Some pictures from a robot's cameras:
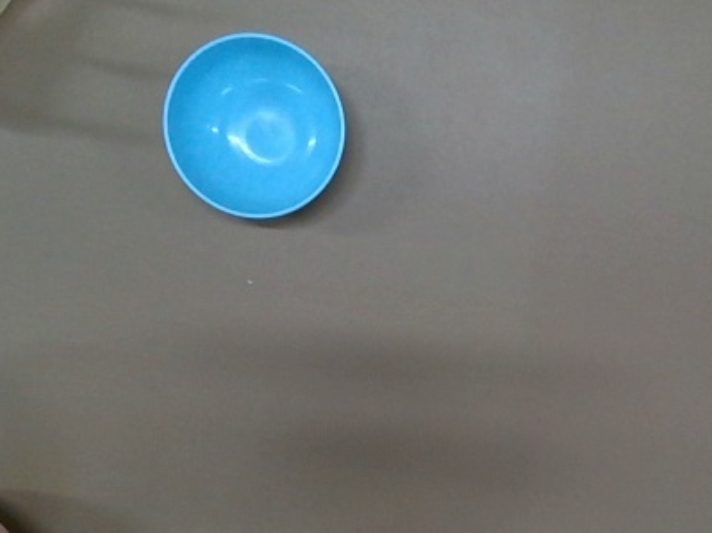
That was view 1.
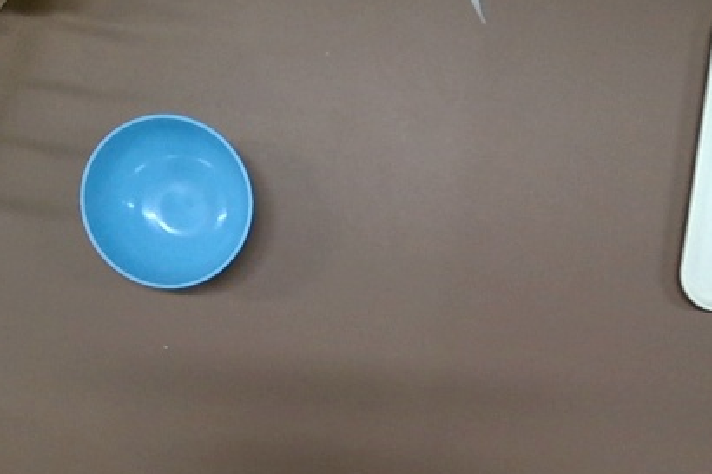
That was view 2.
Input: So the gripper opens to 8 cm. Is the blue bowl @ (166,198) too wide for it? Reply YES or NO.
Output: YES
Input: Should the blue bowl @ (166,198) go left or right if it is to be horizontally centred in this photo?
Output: right
